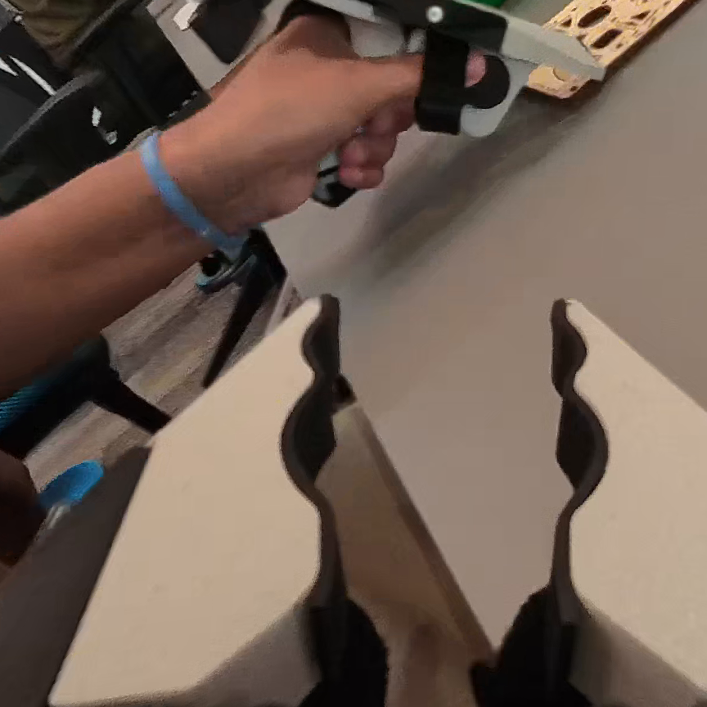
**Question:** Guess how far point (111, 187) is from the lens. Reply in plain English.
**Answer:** Maybe 13.9 in.

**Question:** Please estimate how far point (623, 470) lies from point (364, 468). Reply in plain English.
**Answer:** approx 8.4 in

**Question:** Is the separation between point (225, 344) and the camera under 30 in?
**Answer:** no

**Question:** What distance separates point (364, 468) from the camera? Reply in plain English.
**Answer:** Roughly 11.5 in from the viewpoint.

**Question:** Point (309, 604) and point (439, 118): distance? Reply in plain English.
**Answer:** Somewhere around 11.7 in.

